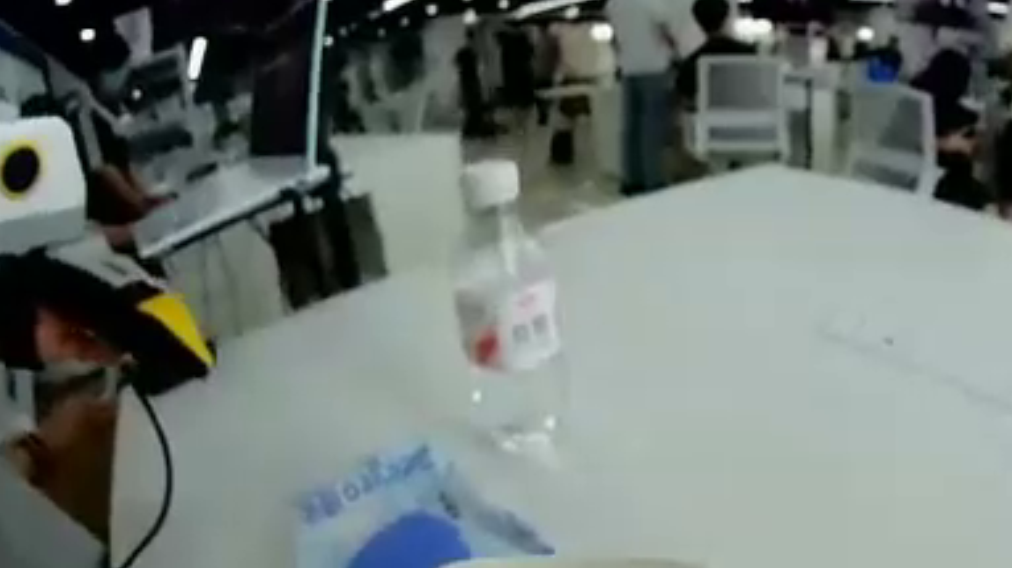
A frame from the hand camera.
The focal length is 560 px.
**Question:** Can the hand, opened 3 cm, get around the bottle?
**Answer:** no

